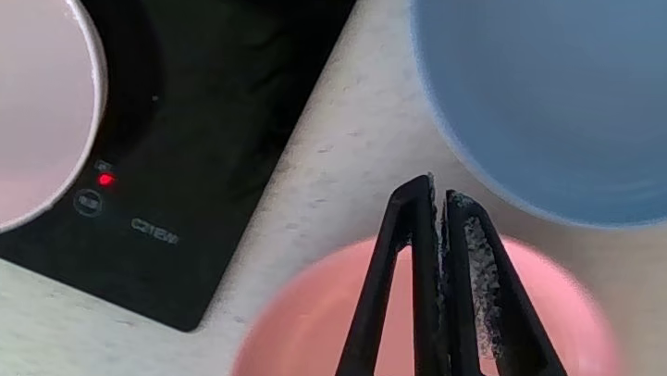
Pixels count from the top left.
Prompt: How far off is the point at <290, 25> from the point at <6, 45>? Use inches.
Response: Approx. 5 in.

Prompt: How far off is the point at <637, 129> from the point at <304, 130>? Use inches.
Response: Approx. 6 in.

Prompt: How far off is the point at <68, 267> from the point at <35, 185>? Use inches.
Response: Approx. 2 in.

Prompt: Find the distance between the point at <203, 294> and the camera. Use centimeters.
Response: Approx. 31 cm.

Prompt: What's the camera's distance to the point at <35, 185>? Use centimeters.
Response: Approx. 28 cm.

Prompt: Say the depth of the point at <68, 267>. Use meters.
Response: Approx. 0.30 m.

